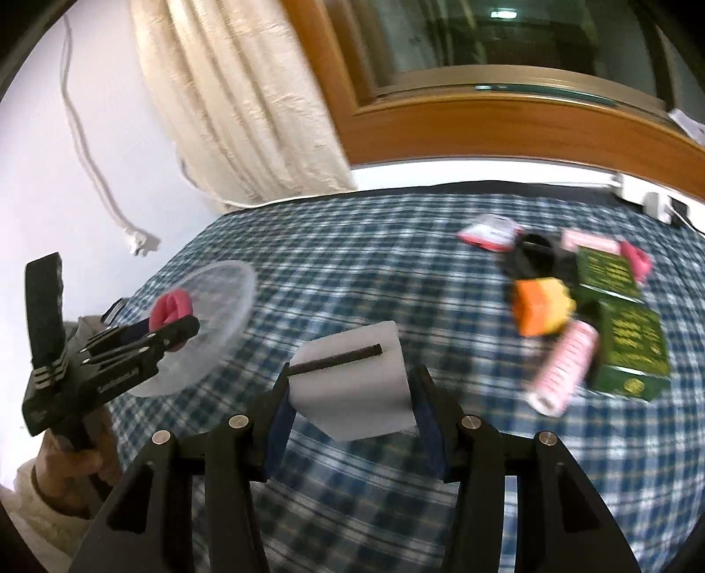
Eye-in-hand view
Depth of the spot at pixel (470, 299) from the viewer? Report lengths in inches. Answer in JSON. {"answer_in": 9.0}
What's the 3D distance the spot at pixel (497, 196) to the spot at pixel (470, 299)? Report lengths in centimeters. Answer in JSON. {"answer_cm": 24.4}
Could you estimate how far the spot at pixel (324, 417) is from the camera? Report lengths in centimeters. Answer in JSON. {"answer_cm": 11.0}
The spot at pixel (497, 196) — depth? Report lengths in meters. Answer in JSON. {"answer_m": 0.364}
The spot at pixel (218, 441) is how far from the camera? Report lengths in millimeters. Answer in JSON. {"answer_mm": 64}
